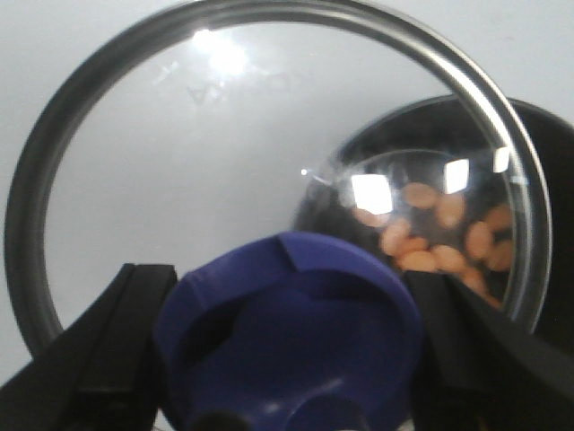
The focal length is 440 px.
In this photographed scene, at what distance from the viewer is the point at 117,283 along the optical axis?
9.4cm

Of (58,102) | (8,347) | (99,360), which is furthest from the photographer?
(8,347)

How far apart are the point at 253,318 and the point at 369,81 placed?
0.252 m

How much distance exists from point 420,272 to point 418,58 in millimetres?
82

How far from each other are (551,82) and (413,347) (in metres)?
0.293

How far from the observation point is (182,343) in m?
0.081

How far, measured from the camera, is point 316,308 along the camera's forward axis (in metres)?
0.089

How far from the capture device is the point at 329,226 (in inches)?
10.47

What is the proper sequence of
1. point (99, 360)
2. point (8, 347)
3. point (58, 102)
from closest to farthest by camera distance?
point (99, 360) < point (58, 102) < point (8, 347)

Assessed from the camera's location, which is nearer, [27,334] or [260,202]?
[27,334]

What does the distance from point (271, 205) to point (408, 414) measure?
220 millimetres

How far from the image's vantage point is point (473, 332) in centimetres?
8.6

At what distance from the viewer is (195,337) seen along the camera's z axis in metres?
0.083

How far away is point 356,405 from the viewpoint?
0.253ft

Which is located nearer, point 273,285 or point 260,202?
point 273,285

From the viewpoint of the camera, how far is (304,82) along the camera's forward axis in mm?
310

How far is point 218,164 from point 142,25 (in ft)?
0.546

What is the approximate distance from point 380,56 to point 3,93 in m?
0.265

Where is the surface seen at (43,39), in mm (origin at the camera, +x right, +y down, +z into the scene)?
(-172, -110, 313)

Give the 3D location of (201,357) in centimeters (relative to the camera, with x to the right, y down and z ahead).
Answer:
(-1.7, 3.2, 8.7)

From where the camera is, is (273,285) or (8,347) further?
(8,347)

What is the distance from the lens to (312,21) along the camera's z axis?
15.5cm

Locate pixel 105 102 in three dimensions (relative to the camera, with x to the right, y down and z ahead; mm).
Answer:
(-127, -65, 309)
